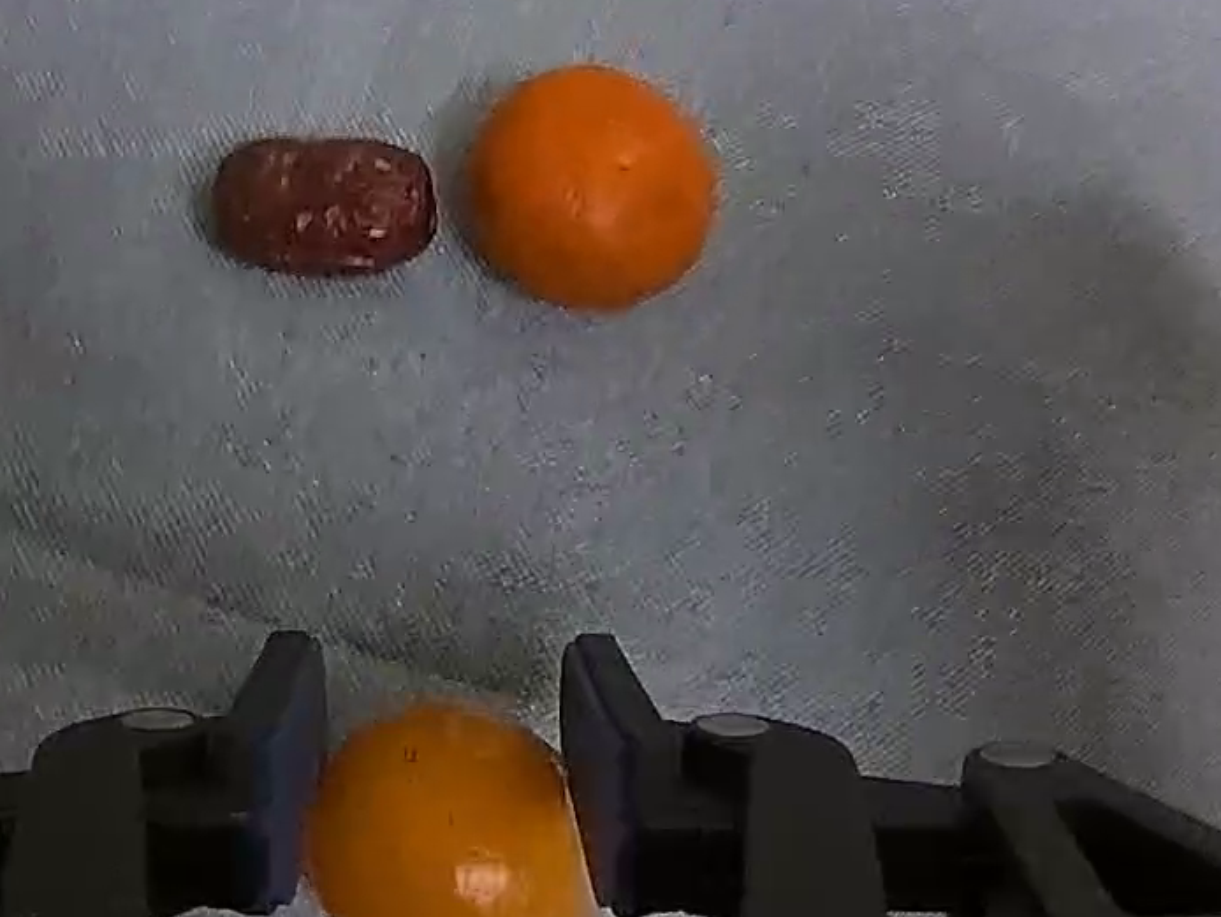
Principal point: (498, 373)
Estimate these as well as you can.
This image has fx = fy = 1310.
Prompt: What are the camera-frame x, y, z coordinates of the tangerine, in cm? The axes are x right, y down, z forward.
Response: 2.0, -2.4, 18.9

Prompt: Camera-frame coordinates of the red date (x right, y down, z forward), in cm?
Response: -1.9, -2.1, 19.2

